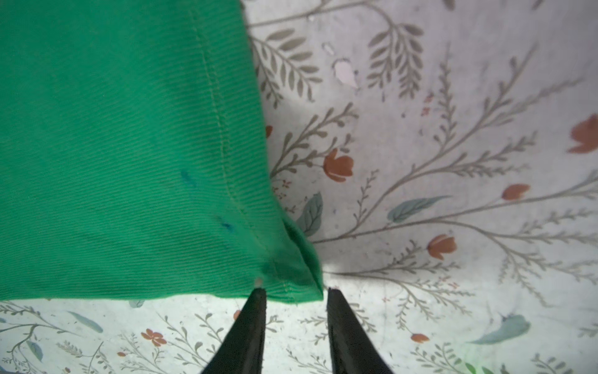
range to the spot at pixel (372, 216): 9.0 cm
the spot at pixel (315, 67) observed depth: 7.2 cm
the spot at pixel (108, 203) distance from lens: 9.5 cm
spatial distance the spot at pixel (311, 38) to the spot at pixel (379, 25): 2.1 cm
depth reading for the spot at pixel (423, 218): 8.7 cm
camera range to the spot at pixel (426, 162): 7.8 cm
